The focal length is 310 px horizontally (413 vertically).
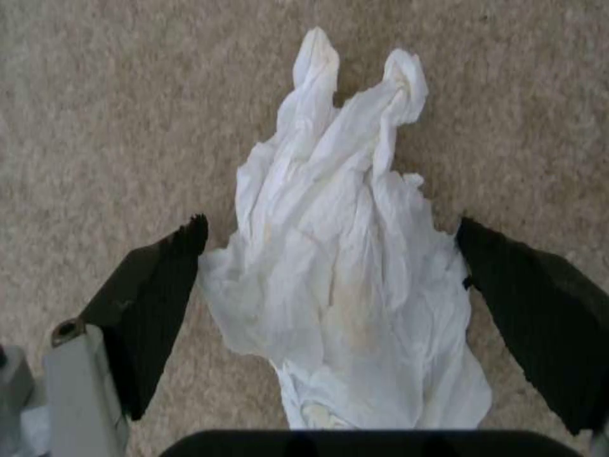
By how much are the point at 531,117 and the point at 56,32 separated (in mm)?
177

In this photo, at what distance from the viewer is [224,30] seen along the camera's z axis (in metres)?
0.112

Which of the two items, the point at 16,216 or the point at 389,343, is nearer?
the point at 389,343

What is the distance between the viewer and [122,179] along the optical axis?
0.402 ft

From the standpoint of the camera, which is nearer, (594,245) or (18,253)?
(594,245)

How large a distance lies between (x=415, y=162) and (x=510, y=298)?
0.144 ft

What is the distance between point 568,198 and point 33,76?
0.667 ft

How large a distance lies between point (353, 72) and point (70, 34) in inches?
4.36

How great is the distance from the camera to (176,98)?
11.7 cm

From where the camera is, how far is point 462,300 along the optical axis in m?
0.107

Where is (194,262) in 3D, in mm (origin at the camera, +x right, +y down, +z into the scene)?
(-41, 9, 112)

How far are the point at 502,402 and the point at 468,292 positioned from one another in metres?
0.034

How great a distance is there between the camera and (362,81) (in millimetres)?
110

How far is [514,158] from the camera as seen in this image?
0.104 m

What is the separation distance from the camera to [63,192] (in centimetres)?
12.6

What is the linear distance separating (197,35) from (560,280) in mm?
128

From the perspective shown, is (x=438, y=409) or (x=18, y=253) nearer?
(x=438, y=409)

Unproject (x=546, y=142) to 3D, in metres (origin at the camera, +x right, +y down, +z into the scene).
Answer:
(0.081, -0.022, 0.103)

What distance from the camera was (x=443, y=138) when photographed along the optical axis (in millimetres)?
107

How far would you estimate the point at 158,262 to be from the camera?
89 mm

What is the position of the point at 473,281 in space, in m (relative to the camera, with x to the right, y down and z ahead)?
(0.058, 0.013, 0.107)
